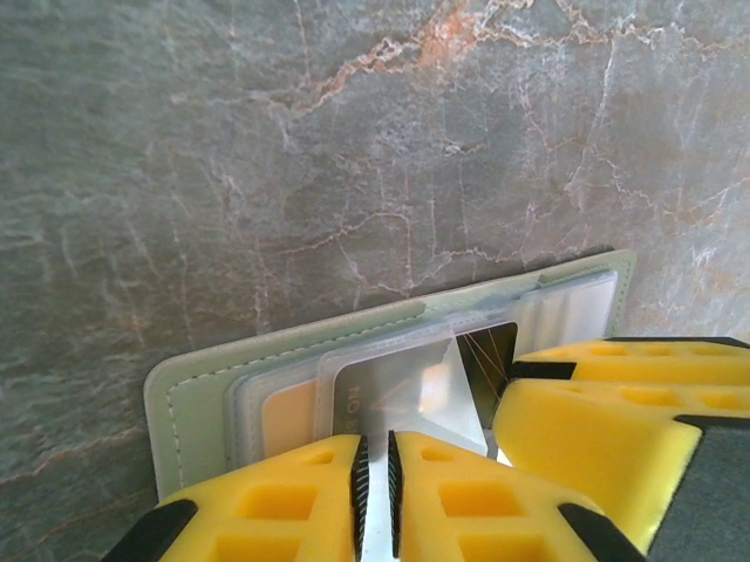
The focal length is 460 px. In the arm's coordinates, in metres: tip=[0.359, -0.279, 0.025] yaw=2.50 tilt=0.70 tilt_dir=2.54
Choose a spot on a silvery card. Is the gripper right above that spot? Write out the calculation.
Silvery card: pixel (399, 379)
Where the gripper would land: (354, 434)
Error right in the image: about 0.014 m
Error up in the image: about 0.008 m
Image right, in the arm's axes = (cos(yaw), sin(yaw)) = (cos(2.50), sin(2.50)) = (-0.801, 0.598)
Image up, in the arm's axes = (-sin(yaw), cos(yaw)) = (-0.598, -0.801)
Move = error right * image right + error up * image up = 0.014 * (-0.801, 0.598) + 0.008 * (-0.598, -0.801) = (-0.016, 0.002) m
New position = tip + move = (0.359, -0.279) + (-0.016, 0.002) = (0.343, -0.277) m
Length of the move = sqrt((-0.016)^2 + 0.002^2) = 0.016 m
Lined up (within 0.02 m)? 0.016 < 0.02, so yes
